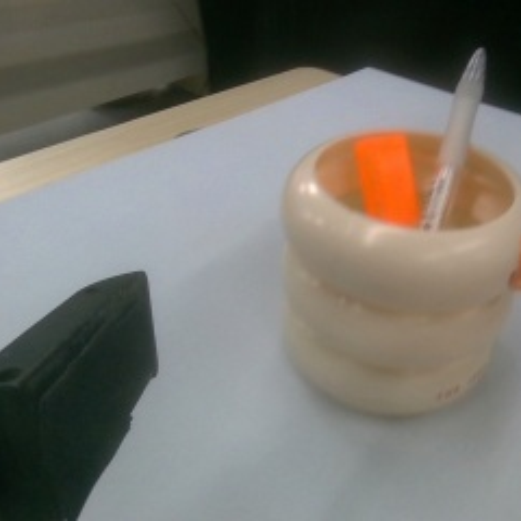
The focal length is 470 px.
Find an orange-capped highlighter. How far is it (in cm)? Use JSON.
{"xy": [380, 148], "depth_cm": 20.5}
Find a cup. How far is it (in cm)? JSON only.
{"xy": [400, 289], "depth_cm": 15.9}
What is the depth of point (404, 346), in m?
0.177
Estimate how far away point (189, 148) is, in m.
0.395
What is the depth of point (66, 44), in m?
1.322
